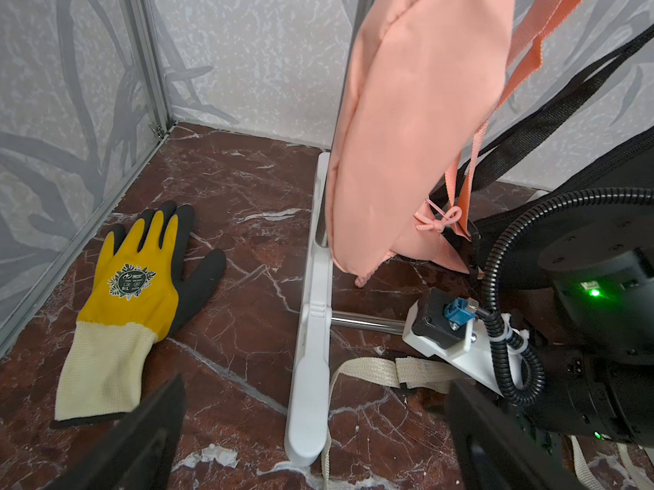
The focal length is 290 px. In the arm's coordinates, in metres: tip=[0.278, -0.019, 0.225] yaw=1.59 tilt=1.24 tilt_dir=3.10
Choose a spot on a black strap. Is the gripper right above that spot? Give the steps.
Black strap: pixel (530, 133)
Where the gripper would land: (272, 476)
Error right in the image ≈ 0.193 m
Error up in the image ≈ 0.206 m
Image right, in the arm's axes = (cos(yaw), sin(yaw)) = (cos(1.59), sin(1.59)) = (-0.019, 1.000)
Image up, in the arm's axes = (-sin(yaw), cos(yaw)) = (-1.000, -0.019)
Move = error right × image right + error up × image up = 0.193 × (-0.019, 1.000) + 0.206 × (-1.000, -0.019) = (-0.210, 0.189) m
Target = tip + move = (0.278, -0.019) + (-0.210, 0.189) = (0.068, 0.170) m
Length of the move = √((-0.210)² + 0.189²) = 0.283 m
Lined up (within 0.02 m)? 0.283 ≥ 0.02, so no
